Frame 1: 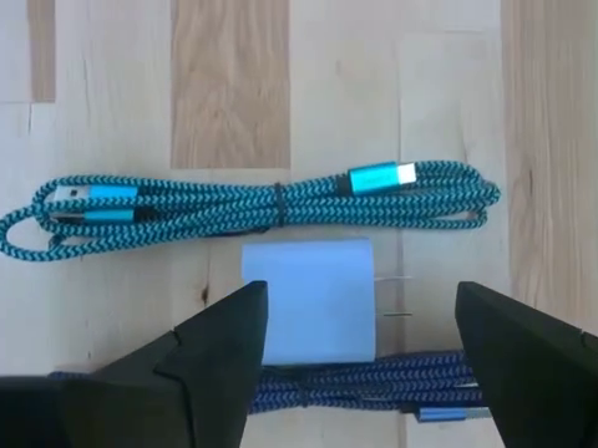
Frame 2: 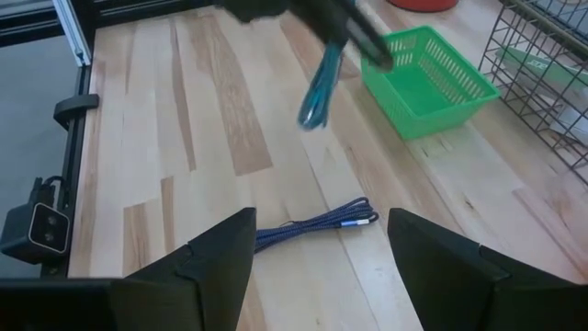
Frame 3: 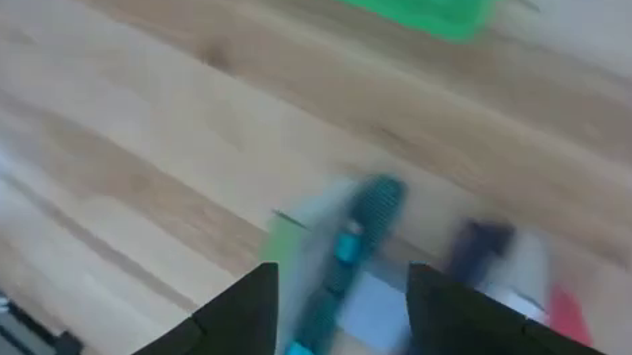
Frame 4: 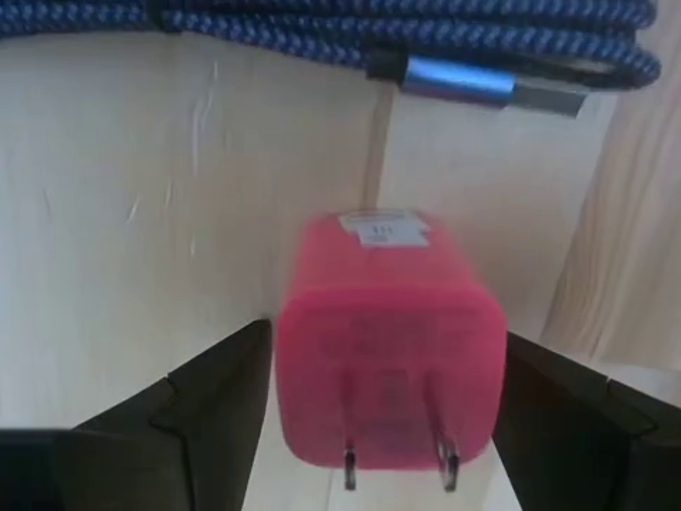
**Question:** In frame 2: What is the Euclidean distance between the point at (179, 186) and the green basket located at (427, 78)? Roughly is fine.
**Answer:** 37 centimetres

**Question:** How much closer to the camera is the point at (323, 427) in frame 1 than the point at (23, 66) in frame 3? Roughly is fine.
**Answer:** 21 centimetres

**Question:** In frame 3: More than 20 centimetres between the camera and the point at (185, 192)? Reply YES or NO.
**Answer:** YES

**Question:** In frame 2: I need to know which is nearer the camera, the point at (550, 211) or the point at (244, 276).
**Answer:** the point at (244, 276)

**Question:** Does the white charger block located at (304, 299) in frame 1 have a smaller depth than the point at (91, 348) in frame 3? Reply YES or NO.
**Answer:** YES

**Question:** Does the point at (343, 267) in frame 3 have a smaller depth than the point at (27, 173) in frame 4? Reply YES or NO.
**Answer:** NO

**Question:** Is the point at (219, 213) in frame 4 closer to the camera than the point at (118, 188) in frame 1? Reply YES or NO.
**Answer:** YES

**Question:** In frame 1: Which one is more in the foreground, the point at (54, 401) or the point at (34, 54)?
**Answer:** the point at (54, 401)

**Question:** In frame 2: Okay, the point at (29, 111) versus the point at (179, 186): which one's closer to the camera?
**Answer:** the point at (179, 186)

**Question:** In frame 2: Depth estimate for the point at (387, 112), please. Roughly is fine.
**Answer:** 39 centimetres

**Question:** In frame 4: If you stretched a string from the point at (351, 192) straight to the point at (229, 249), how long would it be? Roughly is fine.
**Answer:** 3 centimetres

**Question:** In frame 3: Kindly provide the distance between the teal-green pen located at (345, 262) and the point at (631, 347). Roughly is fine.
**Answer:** 16 centimetres

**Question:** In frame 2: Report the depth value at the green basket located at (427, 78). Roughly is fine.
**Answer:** 43 centimetres

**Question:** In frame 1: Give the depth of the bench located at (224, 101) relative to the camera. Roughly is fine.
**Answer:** 16 centimetres

